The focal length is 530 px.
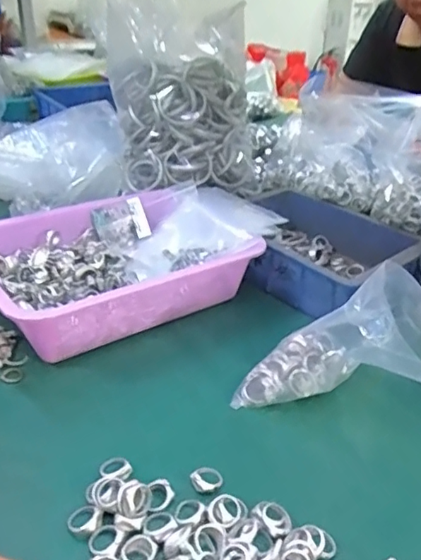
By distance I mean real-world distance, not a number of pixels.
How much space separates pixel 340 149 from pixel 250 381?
51.2cm

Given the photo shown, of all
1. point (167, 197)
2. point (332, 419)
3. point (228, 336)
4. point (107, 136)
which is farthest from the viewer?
point (107, 136)

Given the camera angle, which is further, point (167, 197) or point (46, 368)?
point (167, 197)

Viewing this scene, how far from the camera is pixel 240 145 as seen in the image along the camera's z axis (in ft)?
2.715

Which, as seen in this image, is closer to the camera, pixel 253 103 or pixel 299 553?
pixel 299 553

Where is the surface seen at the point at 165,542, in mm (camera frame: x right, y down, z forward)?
(-31, 180, 369)

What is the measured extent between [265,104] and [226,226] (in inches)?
32.18

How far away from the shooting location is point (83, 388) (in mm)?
507

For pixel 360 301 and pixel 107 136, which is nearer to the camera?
pixel 360 301

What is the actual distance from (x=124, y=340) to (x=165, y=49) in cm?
43.0

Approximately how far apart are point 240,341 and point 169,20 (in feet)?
1.509

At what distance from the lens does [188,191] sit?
0.710 m

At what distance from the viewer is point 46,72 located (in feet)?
4.800

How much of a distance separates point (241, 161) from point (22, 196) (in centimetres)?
34.7

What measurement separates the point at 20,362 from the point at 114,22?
0.514 metres

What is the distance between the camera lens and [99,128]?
98.0 cm

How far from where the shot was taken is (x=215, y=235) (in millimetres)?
649

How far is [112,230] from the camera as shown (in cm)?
69.7

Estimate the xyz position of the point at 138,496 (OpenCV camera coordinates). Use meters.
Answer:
(-0.052, 0.157, 0.389)

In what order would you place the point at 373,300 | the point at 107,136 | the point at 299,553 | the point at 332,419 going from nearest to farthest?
the point at 299,553 < the point at 373,300 < the point at 332,419 < the point at 107,136

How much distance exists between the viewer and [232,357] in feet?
1.864

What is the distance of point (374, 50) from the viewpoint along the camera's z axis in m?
1.243

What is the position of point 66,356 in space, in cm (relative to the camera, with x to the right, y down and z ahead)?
(-14.3, 7.6, 53.6)
